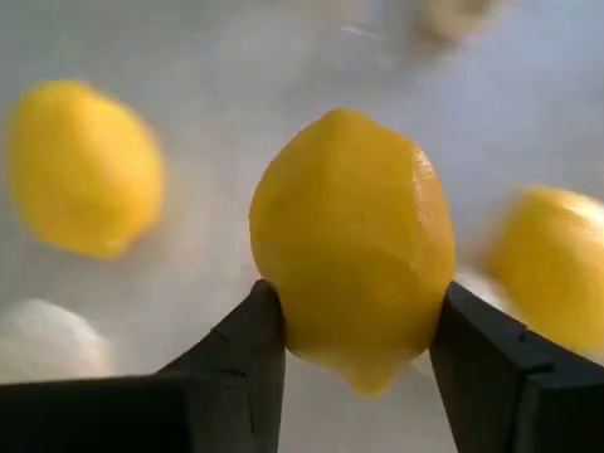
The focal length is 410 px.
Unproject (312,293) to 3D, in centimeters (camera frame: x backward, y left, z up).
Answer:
(-8.5, -0.2, -1.4)

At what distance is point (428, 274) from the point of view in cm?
8.3

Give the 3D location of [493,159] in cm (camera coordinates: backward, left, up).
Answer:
(-20.1, -9.8, 3.4)

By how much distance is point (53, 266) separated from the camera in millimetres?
172

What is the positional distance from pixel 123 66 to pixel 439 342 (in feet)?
0.628

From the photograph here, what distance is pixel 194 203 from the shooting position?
0.183 m

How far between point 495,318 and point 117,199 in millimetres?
125

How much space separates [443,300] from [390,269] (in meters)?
0.018

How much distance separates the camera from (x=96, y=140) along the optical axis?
14.3cm

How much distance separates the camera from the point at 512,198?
0.195m

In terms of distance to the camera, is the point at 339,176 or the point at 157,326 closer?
the point at 339,176

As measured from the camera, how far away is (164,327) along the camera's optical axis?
167 millimetres

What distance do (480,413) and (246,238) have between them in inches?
4.95

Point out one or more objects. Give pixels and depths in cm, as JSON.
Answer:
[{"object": "lemon", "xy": [351, 246], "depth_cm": 8.2}]

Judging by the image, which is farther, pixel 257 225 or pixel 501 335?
pixel 257 225

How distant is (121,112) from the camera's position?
0.156 meters

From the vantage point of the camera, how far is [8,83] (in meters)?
0.194

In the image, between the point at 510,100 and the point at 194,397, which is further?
the point at 510,100
